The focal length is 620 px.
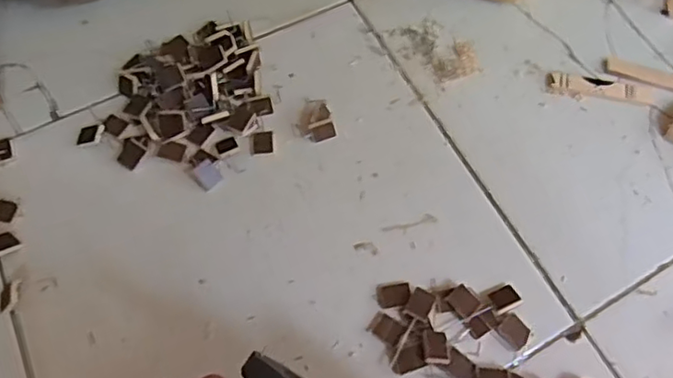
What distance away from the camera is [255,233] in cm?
55.8

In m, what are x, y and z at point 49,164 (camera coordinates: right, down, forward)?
(-0.255, -0.026, 0.578)

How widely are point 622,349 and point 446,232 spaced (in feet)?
0.551

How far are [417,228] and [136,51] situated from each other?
33.6 centimetres

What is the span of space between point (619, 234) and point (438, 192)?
165 millimetres

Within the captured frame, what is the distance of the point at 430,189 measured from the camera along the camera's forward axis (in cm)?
56.5

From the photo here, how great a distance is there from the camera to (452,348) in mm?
505

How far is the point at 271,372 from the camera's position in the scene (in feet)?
0.920

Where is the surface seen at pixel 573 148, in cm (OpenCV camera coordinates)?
(22.8, -4.0, 57.7)

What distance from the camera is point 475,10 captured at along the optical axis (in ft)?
2.108

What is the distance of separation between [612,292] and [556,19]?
0.292 meters

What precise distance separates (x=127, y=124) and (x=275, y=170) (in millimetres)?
148

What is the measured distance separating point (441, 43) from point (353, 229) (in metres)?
0.221

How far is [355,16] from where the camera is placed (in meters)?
0.649

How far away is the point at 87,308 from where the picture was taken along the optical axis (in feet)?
1.755

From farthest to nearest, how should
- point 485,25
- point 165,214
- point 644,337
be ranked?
point 485,25, point 165,214, point 644,337

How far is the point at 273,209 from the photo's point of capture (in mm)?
566

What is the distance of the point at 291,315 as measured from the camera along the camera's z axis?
1.742 feet

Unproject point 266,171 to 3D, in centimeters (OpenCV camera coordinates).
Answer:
(-6.2, -1.8, 57.7)

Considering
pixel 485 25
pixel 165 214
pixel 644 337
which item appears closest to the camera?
pixel 644 337

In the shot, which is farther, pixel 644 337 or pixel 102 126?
pixel 102 126

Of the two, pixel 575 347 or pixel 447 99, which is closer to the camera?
pixel 575 347
